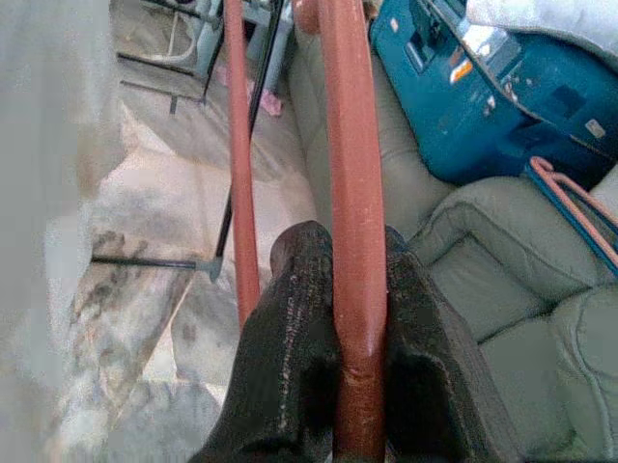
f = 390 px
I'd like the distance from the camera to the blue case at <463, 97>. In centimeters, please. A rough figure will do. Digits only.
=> 66
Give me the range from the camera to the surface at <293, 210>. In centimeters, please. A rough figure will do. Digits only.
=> 114
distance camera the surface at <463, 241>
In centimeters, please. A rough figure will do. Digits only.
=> 63
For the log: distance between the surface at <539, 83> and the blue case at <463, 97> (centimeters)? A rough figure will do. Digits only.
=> 12
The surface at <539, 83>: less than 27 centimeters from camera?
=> no
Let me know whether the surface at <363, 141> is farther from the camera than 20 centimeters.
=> no
